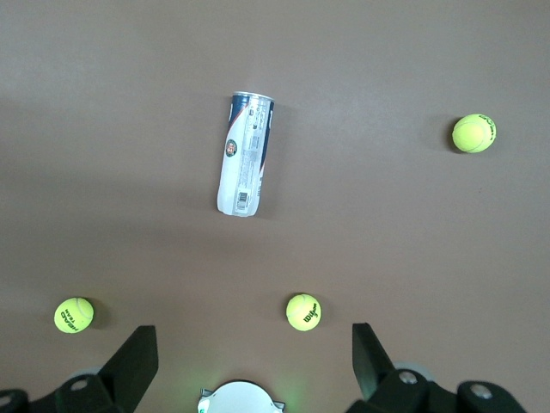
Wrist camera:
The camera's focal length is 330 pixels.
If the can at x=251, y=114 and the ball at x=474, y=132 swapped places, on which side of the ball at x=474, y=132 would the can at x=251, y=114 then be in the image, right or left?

right

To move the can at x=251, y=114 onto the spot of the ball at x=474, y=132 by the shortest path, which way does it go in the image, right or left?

right

